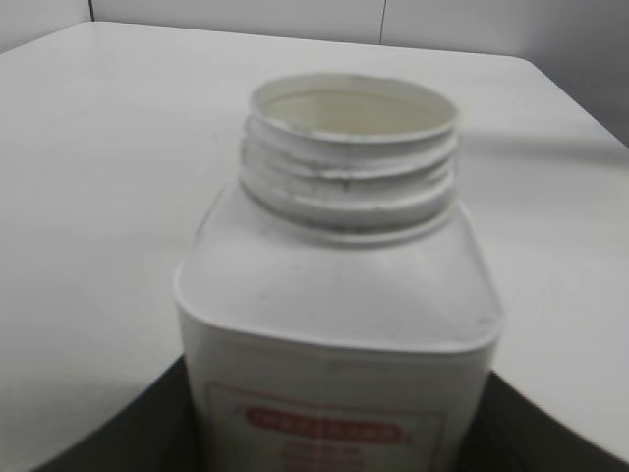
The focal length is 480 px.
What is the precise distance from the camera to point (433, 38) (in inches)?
25.29

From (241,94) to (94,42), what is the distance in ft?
0.774

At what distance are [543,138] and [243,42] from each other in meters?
0.383

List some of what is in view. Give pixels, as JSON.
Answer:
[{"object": "bottle", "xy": [335, 315]}]

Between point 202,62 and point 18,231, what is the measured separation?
33.4 centimetres

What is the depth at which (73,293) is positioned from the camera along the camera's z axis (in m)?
0.229

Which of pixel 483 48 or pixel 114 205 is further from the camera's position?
pixel 483 48

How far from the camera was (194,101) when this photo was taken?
1.450ft

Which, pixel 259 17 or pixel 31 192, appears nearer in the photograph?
pixel 31 192

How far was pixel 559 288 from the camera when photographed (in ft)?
0.837

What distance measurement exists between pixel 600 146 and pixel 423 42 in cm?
30.2

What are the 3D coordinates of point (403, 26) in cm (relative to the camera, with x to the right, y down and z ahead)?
(11.3, -25.8, 63.8)

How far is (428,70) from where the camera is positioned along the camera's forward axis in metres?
0.571

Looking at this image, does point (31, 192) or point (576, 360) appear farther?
point (31, 192)

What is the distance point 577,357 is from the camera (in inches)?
8.50

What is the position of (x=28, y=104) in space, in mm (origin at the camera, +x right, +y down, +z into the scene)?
(-243, -99, 409)

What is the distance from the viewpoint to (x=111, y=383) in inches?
7.46

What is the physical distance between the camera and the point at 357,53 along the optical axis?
607 millimetres
